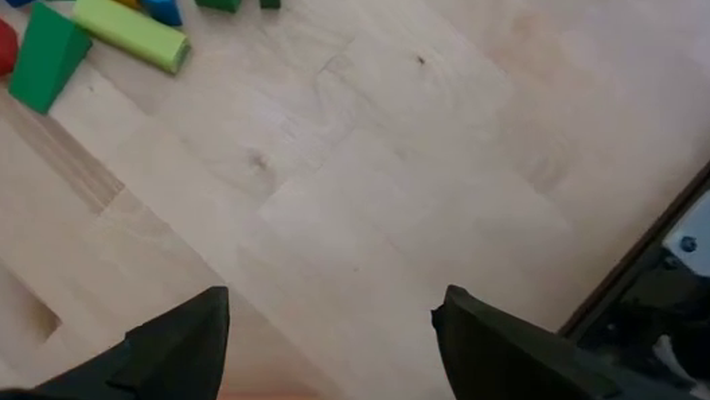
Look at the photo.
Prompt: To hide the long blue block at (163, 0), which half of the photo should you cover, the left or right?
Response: left

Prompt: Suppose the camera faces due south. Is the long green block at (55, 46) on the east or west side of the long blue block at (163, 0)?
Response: east

